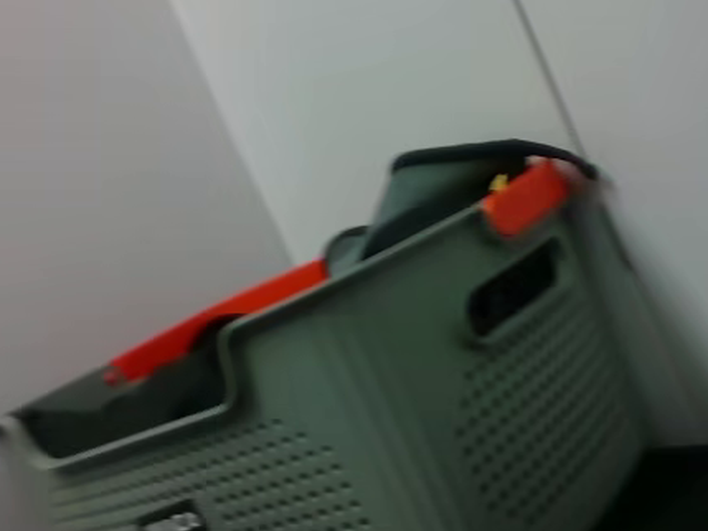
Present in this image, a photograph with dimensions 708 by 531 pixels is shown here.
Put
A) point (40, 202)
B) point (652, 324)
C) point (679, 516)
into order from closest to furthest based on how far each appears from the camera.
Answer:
point (679, 516) → point (652, 324) → point (40, 202)

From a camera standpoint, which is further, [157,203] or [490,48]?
[157,203]

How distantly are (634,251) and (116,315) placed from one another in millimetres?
427

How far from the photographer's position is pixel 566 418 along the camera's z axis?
559 millimetres

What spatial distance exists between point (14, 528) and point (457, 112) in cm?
44.0

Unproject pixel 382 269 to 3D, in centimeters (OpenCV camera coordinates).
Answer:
(1.3, 0.2, 46.8)

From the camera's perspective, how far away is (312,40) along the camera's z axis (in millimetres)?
787

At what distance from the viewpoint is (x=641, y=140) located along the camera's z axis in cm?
58.2

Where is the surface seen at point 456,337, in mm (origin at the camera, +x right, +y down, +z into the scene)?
(51, 36, 497)

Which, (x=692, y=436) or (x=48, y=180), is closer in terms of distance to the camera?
(x=692, y=436)

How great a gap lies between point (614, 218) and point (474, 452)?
199mm

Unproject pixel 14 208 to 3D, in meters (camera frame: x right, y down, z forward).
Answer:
(-0.260, -0.043, 0.799)

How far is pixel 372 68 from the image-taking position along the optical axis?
74.3 cm

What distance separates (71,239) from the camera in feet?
2.688

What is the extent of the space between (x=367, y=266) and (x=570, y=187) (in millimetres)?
196

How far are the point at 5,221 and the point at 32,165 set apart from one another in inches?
2.03

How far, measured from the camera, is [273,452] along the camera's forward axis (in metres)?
0.500

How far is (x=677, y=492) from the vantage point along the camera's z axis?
0.565 metres

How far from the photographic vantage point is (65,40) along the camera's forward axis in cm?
85.2

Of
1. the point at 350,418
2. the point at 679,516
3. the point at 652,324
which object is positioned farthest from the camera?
the point at 652,324

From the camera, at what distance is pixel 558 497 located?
53.7cm

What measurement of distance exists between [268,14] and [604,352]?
397 mm

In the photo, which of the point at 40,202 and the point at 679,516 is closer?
the point at 679,516
